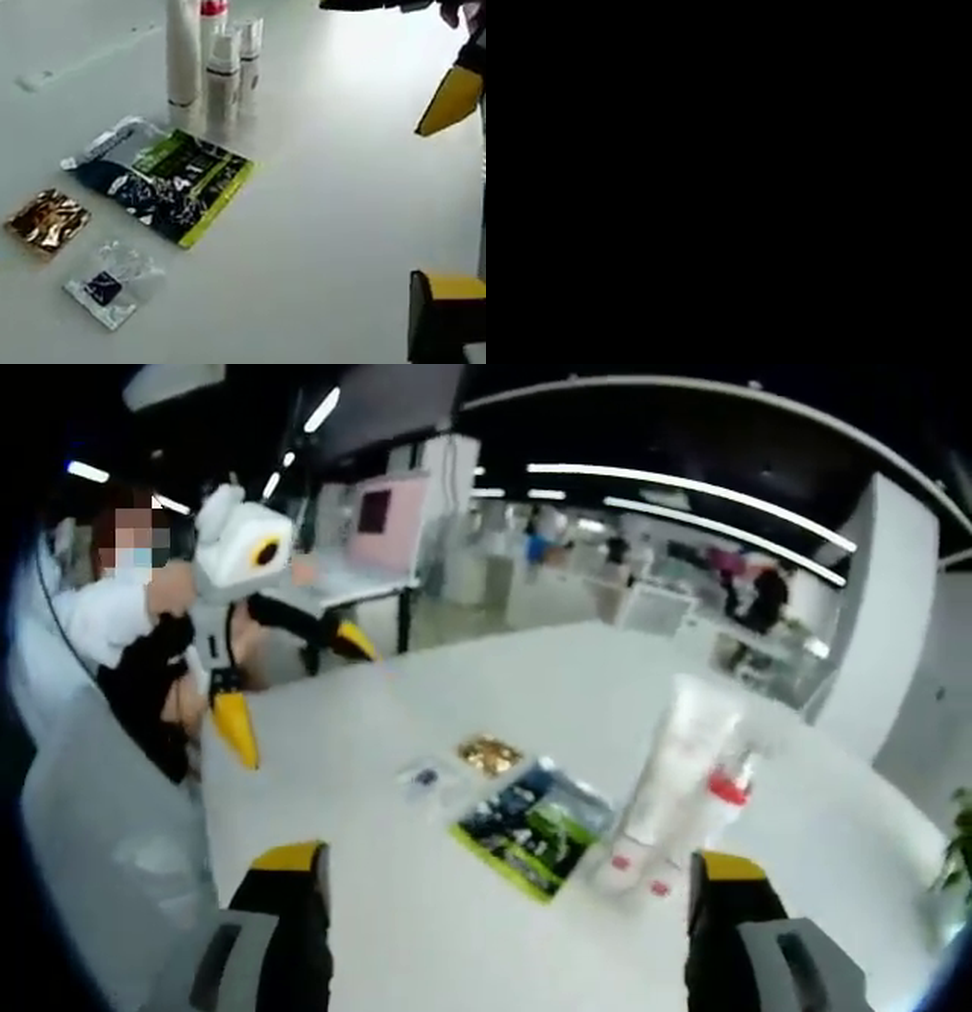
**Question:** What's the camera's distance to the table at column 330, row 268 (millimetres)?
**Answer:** Roughly 278 mm

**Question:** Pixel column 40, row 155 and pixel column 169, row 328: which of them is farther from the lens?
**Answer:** Pixel column 40, row 155

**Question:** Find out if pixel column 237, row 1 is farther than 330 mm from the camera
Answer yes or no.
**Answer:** Yes

